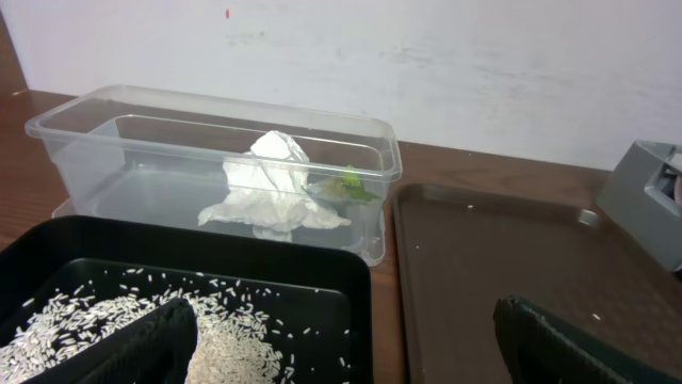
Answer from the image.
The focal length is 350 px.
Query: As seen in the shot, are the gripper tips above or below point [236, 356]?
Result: above
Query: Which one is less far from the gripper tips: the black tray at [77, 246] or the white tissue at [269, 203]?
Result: the white tissue
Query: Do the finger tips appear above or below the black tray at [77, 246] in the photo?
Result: below
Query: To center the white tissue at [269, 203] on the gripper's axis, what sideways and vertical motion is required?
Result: left 2.7 inches; down 3.0 inches
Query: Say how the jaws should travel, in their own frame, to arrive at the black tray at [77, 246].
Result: left 9.1 inches; down 4.0 inches; forward 6.9 inches
